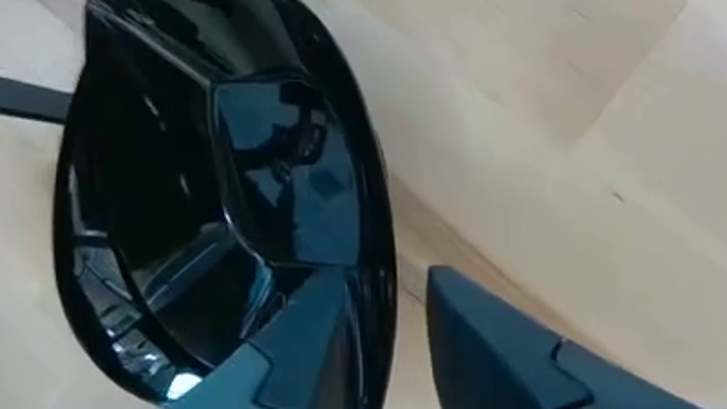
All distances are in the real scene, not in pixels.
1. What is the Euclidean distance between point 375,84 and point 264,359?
approximately 9.7 centimetres
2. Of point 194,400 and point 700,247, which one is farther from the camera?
point 700,247
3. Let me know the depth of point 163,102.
approximately 12.7 centimetres
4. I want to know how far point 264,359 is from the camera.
approximately 7.0 centimetres
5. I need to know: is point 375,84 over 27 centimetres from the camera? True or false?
false
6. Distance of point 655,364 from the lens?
approximately 13.8 centimetres
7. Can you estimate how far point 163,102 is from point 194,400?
approximately 8.3 centimetres
